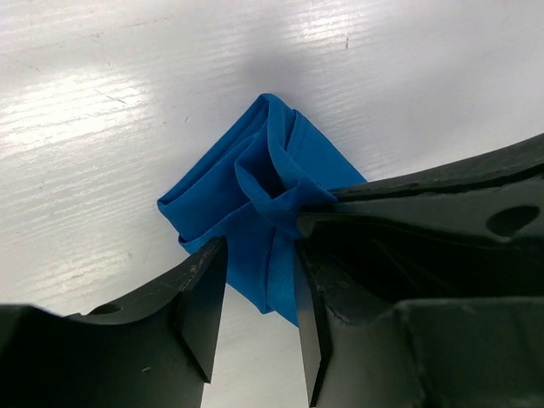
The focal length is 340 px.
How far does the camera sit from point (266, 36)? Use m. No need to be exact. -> 0.16 m
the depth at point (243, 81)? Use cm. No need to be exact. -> 16 cm
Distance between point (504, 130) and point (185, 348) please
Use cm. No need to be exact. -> 22 cm
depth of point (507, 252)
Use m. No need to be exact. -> 0.06 m
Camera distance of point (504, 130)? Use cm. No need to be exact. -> 20 cm
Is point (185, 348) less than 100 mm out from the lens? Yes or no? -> Yes
